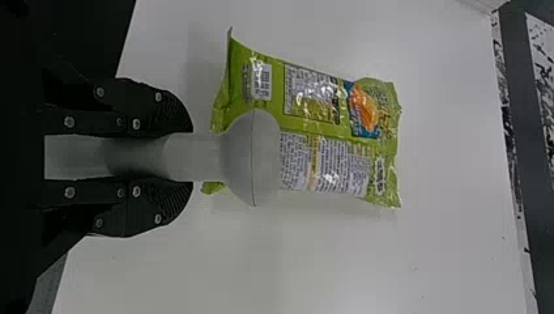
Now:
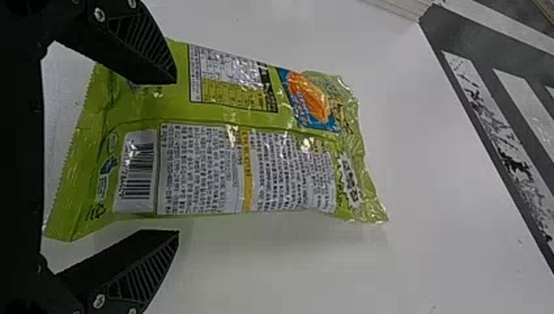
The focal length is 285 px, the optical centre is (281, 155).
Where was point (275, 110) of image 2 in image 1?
[337, 122]
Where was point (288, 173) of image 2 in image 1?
[338, 170]
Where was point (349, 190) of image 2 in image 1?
[377, 182]
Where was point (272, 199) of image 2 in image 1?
[325, 185]
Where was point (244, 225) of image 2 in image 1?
[301, 194]
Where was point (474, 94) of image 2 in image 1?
[545, 71]
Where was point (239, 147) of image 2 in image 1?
[310, 149]
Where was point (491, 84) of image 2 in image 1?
out of view
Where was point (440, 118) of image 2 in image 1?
[474, 124]
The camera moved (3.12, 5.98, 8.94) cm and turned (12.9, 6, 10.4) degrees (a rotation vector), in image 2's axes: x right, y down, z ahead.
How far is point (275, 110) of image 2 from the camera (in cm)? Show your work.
Match in image 1: (337, 122)
Lens distortion: small
With the camera's turn undone = (337, 122) rotated by (-12.9, -6, -10.4) degrees = (305, 179)
Disparity in y = 179 - 110 = 69 px
Pixels from centre = 179 - 155 = 24 px
Depth = (focal length * move down - pixels from centre * move ahead) / disparity = (285 * 5.98 - 24 * 8.94) / 69 = (1704.3 - 214.56) / 69 = 1489.74 / 69 = 21.6 cm
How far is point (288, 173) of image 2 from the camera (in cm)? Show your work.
Match in image 1: (338, 170)
Lens distortion: small
With the camera's turn undone = (338, 170) rotated by (-12.9, -6, -10.4) degrees = (317, 227)
Disparity in y = 227 - 173 = 54 px
Pixels from centre = 227 - 155 = 72 px
Depth = (focal length * move down - pixels from centre * move ahead) / disparity = (285 * 5.98 - 72 * 8.94) / 54 = (1704.3 - 643.68) / 54 = 1060.62 / 54 = 19.6 cm
